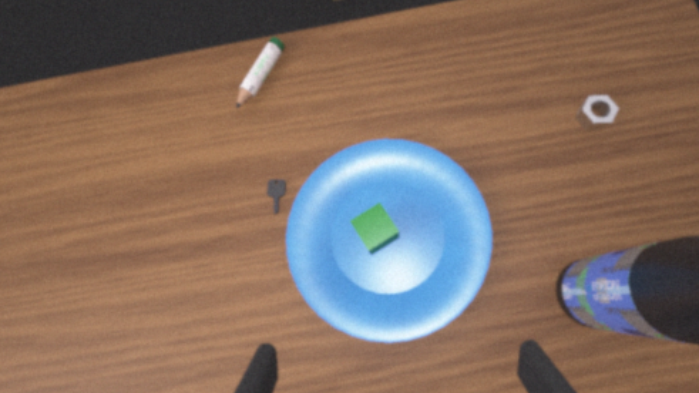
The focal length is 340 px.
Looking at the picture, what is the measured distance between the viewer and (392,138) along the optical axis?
1.281 feet

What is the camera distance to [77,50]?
5.874 ft

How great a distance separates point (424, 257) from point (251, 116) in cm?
26.6

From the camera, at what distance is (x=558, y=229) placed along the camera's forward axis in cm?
33.2

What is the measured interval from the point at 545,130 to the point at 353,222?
0.239 m

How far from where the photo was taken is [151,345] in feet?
1.196

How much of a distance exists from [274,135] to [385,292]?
0.731 ft

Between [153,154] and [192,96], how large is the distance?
8.7 centimetres

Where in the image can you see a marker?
(259, 70)

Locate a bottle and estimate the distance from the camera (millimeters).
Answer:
(695, 291), 169 millimeters

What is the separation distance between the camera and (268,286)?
14.29 inches

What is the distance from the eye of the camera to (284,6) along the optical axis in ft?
5.530

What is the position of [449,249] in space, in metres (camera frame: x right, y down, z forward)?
(0.104, 0.056, 0.338)

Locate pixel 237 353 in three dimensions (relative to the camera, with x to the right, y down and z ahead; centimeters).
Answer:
(-11.2, 16.1, 34.8)

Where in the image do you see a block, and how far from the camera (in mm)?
[375, 228], 323 mm

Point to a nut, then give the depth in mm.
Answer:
(601, 108), 356 mm

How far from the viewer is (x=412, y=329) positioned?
31.4 centimetres

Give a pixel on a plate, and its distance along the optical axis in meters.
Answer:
(406, 268), 0.341 meters

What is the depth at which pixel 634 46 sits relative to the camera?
14.84 inches

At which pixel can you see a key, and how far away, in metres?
(276,191), 0.389 metres

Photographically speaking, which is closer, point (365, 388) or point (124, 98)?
point (365, 388)
